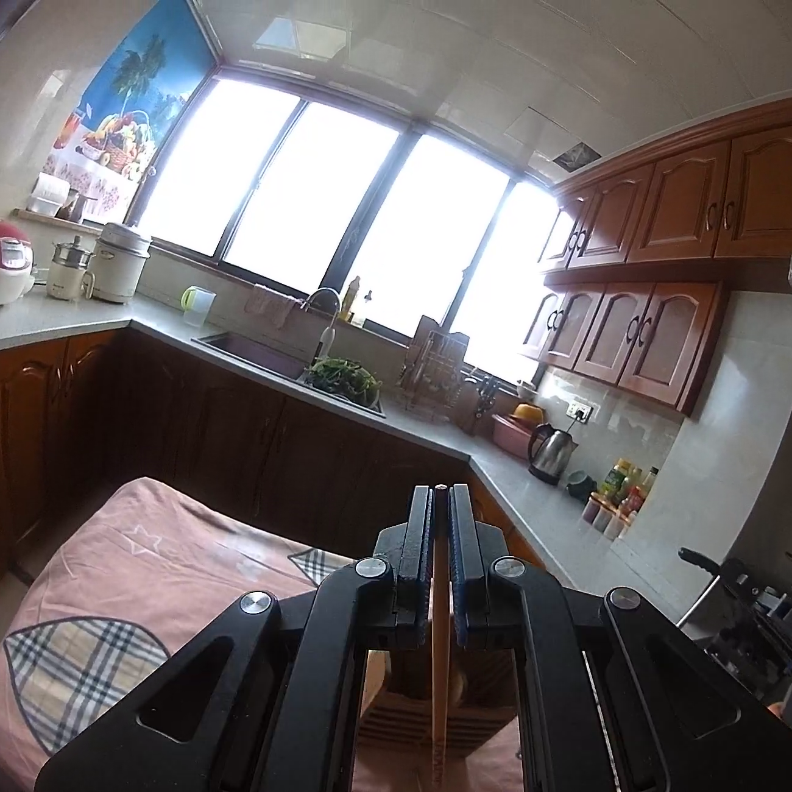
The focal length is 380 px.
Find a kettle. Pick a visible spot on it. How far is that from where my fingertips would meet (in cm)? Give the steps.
Where the fingertips would meet: pixel (435, 498), depth ≈ 13.1 cm
Kettle: pixel (551, 457), depth ≈ 152.6 cm
Ahead = object depth − fingertip depth = 152.6 − 13.1 = 139.5 cm
Right of the fingertips ≈ 48.4 cm
Down from the fingertips ≈ 21.0 cm
Total distance = √(ahead² + right² + down²) = √(139.5² + 48.4² + 21.0²) = 149.1 cm
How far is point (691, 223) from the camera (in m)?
0.88
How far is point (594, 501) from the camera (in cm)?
117.9
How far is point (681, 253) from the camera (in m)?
0.91
